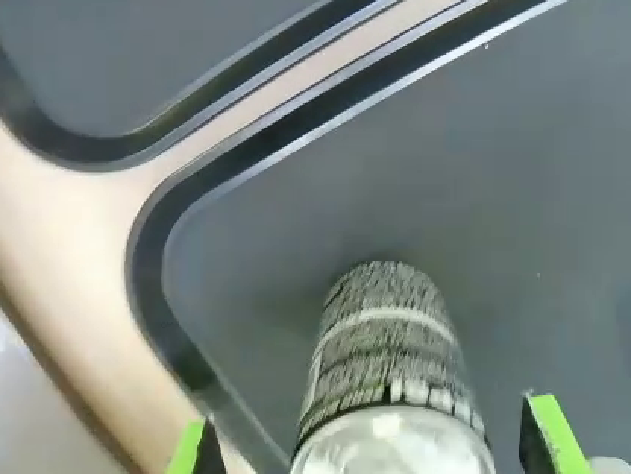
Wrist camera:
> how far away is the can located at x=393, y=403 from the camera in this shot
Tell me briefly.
Looks like 11.9 centimeters.
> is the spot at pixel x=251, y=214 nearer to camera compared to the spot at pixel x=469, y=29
nope
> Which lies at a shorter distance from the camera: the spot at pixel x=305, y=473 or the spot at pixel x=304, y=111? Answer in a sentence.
Pretty sure it's the spot at pixel x=305, y=473.
